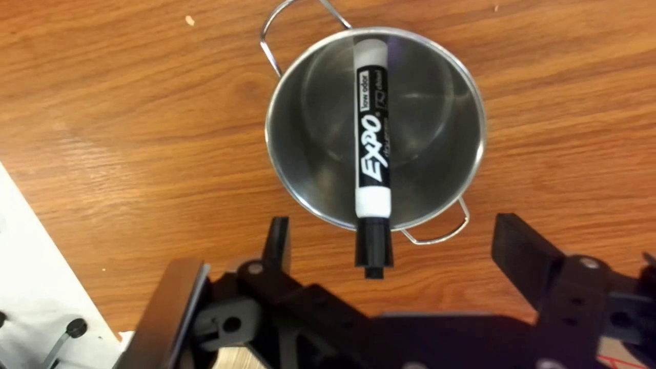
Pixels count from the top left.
From where this photo was taken, how far away is the surface at (x=244, y=150)? (Unit: centimeters) Answer: Approx. 26.3 cm.
Work out how far the slim black-and-white marker is from the camera's viewpoint. (Unit: centimeters) Answer: Approx. 17.0 cm.
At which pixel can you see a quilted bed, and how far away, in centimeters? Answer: No quilted bed in view, so I can't say.
Say how much deeper the surface at (x=97, y=292) sits than the surface at (x=317, y=93). (Unit: centimeters) Answer: Approx. 12.3 cm.
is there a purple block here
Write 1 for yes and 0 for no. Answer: 0
